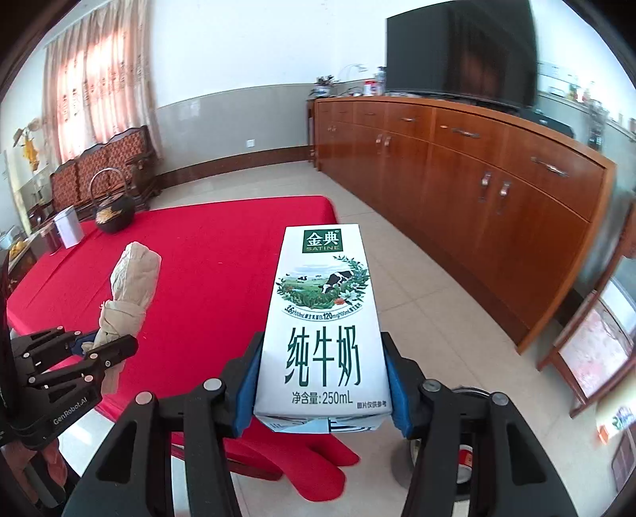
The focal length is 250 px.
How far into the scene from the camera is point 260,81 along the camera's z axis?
77.33 inches

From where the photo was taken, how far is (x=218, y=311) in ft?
0.98

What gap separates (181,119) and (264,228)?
256.3cm

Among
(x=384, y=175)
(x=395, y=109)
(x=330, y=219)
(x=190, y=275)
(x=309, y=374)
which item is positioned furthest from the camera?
(x=384, y=175)

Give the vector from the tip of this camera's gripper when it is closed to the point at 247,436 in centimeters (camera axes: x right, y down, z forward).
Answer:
(-7.2, 11.9, 6.1)

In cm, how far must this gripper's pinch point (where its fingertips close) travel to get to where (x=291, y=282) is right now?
3.7

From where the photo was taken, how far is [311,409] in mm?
84

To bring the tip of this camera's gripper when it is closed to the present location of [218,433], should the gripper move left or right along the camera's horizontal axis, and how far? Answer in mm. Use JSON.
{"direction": "left", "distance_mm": 34}

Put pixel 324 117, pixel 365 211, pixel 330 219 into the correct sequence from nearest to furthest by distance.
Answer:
1. pixel 330 219
2. pixel 365 211
3. pixel 324 117

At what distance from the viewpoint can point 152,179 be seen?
203.8 centimetres

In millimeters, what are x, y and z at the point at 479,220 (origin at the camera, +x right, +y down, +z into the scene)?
(625, -215, 793)

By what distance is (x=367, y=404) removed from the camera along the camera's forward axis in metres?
0.08

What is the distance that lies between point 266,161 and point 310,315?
288.6 centimetres

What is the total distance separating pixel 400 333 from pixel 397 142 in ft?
3.18

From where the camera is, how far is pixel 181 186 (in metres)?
2.31

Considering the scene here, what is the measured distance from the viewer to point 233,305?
307 mm

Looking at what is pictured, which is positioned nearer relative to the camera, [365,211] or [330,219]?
[330,219]

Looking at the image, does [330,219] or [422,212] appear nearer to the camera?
[330,219]

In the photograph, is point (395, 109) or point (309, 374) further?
point (395, 109)

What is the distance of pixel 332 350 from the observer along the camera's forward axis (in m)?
0.10

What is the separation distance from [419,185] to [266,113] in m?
2.08

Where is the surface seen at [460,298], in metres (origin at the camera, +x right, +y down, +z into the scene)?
(0.612, 0.101, 0.936)

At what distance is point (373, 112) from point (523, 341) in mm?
1424

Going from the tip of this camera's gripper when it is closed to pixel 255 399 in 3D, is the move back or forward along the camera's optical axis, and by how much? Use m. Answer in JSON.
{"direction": "back", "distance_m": 0.042}

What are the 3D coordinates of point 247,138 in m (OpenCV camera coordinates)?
(-0.818, -1.536, 2.350)

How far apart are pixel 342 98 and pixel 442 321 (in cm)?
162.5

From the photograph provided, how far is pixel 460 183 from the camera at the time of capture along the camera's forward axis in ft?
2.73
